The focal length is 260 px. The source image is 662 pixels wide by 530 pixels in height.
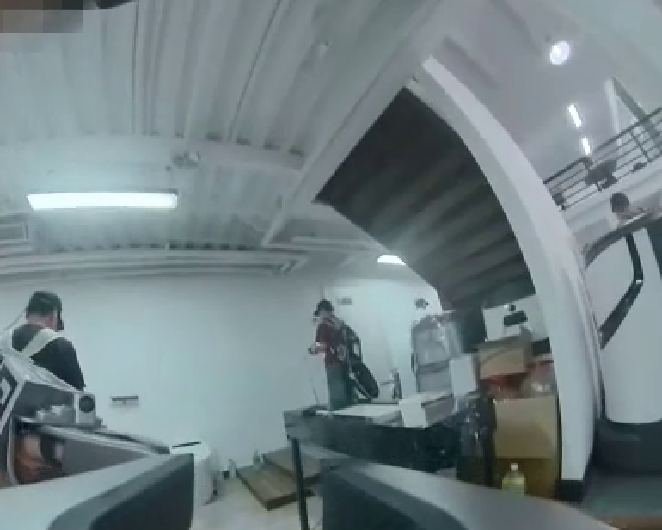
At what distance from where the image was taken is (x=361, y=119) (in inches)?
73.05

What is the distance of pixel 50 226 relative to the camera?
1713mm

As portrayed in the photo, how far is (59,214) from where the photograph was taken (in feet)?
5.484

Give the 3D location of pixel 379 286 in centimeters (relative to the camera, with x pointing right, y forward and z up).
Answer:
(84.7, 468.5, -36.1)

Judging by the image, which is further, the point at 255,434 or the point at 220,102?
the point at 255,434

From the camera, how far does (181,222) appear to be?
2554 mm

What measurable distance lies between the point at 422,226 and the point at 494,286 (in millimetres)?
1119

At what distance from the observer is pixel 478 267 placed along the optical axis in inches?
109.96

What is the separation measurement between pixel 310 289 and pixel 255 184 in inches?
71.85

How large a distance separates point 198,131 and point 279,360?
2610 millimetres

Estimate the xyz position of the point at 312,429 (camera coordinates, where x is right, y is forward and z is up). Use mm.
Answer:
(-58, 1112, -795)

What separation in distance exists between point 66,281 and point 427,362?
3907 mm

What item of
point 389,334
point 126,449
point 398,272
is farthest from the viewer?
point 398,272

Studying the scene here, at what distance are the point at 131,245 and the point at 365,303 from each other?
11.569 ft

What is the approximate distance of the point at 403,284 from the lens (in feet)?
16.692

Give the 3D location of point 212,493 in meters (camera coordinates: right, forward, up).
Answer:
(-0.991, 1.617, -2.088)

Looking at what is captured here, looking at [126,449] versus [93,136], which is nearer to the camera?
[126,449]

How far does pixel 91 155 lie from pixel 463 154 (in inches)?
107.86

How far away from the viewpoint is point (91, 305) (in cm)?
205.2

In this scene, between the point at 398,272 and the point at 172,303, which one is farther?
the point at 398,272

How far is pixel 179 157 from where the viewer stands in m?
1.495

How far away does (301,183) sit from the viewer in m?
2.294

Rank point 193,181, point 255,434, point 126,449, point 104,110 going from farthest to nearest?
point 255,434 > point 193,181 > point 104,110 > point 126,449
